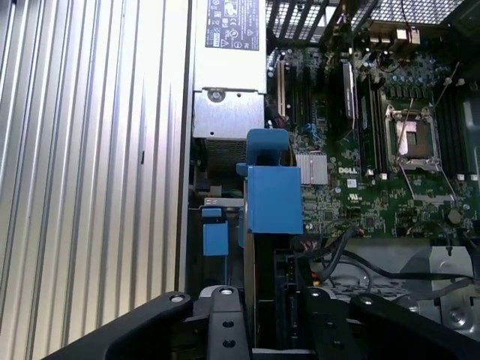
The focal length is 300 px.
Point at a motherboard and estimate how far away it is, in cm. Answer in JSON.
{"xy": [387, 184], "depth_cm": 42.1}
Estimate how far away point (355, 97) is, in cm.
35.7
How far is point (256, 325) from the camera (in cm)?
11.7
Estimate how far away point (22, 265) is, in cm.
36.0
